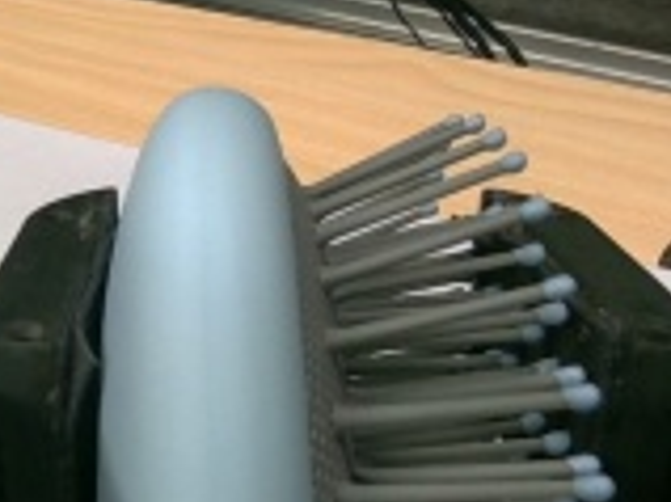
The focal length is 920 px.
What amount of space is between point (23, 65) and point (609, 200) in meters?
0.27

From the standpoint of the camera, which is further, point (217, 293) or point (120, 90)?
point (120, 90)

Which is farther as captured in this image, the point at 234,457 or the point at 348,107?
the point at 348,107

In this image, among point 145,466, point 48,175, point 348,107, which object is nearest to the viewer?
point 145,466

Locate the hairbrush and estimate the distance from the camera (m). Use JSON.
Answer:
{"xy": [238, 415], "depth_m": 0.070}

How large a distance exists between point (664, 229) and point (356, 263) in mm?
293

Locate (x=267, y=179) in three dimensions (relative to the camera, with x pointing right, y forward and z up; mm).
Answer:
(-6, 84, 7)

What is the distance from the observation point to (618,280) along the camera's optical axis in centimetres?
8.8

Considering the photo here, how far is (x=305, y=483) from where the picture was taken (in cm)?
7.2

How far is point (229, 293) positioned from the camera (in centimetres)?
7.4

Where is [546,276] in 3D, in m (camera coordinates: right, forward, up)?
(0.020, 0.091, -0.002)

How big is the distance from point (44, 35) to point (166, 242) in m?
0.40

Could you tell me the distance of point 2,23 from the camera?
44.2 centimetres

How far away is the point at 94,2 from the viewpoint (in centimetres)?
44.5

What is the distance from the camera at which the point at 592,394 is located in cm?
8.2

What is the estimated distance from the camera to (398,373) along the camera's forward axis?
9.3 centimetres

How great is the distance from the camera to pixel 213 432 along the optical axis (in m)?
0.07
